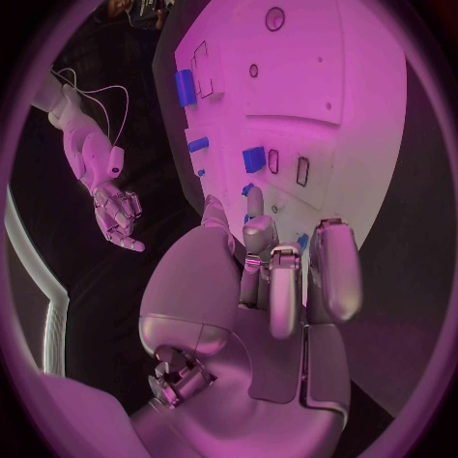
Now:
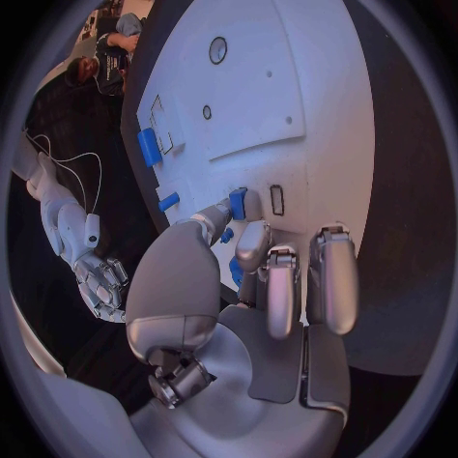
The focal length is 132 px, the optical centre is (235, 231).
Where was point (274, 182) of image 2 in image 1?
[304, 154]
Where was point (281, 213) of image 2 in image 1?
[303, 184]
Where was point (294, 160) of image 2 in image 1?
[325, 142]
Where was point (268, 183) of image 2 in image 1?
[298, 153]
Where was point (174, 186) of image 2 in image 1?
[205, 130]
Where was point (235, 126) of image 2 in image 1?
[278, 92]
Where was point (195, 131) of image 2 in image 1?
[237, 85]
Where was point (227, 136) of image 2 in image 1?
[269, 99]
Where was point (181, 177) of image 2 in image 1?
[214, 123]
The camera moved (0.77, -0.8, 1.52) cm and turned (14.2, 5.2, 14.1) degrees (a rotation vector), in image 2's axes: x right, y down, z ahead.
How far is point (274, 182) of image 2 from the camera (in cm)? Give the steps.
Match in image 1: (304, 154)
Lens distortion: too large to triangulate
Estimated depth ≈ 10.9 cm
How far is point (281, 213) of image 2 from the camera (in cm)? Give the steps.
Match in image 1: (303, 184)
Lens distortion: too large to triangulate
Estimated depth ≈ 11.9 cm
